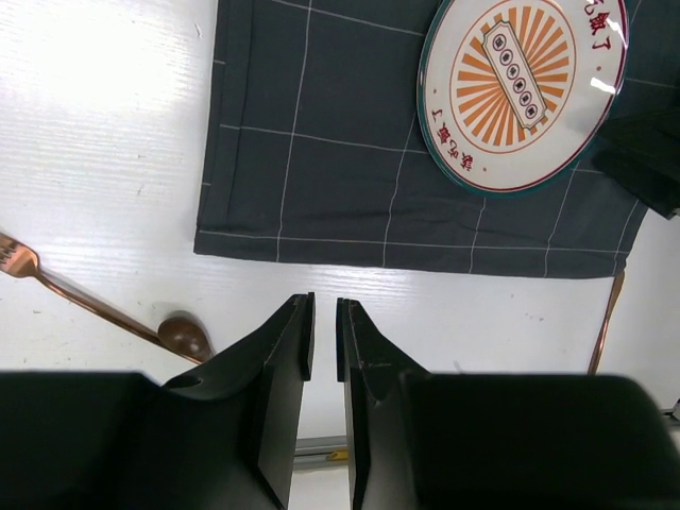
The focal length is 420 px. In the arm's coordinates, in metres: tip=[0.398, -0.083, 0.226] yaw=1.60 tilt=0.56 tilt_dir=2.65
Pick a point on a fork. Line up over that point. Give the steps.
Fork: at (19, 260)
Going straight down, the gripper lands at: (255, 181)
Error right in the picture: about -0.178 m
Error up in the picture: about -0.051 m
Picture right, in the arm's axes = (cos(yaw), sin(yaw)) = (cos(1.60), sin(1.60)) = (-0.029, 1.000)
Picture up, in the arm's axes = (-sin(yaw), cos(yaw)) = (-1.000, -0.029)
Move = error right * picture right + error up * picture up = -0.178 * (-0.029, 1.000) + (-0.051) * (-1.000, -0.029) = (0.056, -0.177) m
Goal = tip + move = (0.398, -0.083) + (0.056, -0.177) = (0.454, -0.260) m
Length of the move = sqrt(0.056^2 + (-0.177)^2) = 0.186 m
Lined up to begin with (within 0.02 m)? 0.186 >= 0.02, so no
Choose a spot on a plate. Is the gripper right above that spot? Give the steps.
Plate: at (521, 77)
Going straight down, the gripper lands at: (255, 181)
Error right in the picture: about 0.230 m
Error up in the picture: about 0.079 m
Picture right, in the arm's axes = (cos(yaw), sin(yaw)) = (cos(1.60), sin(1.60)) = (-0.029, 1.000)
Picture up, in the arm's axes = (-sin(yaw), cos(yaw)) = (-1.000, -0.029)
Move = error right * picture right + error up * picture up = 0.230 * (-0.029, 1.000) + 0.079 * (-1.000, -0.029) = (-0.086, 0.228) m
Goal = tip + move = (0.398, -0.083) + (-0.086, 0.228) = (0.312, 0.145) m
Length of the move = sqrt((-0.086)^2 + 0.228^2) = 0.244 m
Lined up (within 0.02 m)? 0.244 >= 0.02, so no
